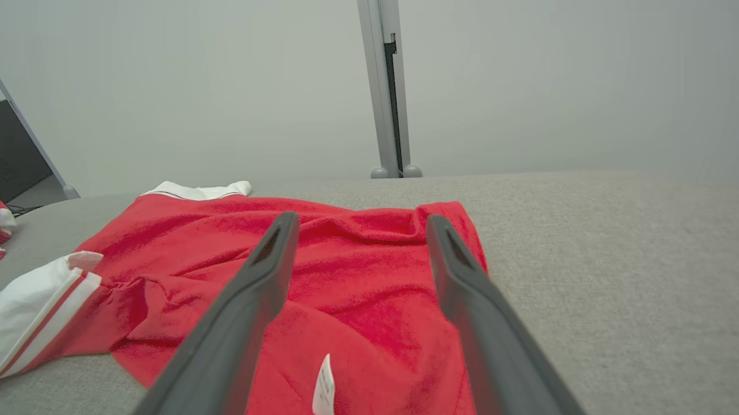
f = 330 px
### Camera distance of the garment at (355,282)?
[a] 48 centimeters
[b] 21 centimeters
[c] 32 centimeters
b

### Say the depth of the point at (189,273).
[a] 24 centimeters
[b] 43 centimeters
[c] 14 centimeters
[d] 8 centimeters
a

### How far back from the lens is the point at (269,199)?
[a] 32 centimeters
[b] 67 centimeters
a

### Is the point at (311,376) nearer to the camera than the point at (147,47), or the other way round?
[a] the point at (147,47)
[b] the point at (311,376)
b

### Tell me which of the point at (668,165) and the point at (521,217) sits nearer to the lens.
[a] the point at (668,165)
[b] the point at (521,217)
b

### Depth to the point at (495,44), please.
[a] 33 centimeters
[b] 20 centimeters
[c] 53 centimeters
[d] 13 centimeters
c

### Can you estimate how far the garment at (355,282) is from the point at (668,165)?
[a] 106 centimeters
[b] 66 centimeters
b

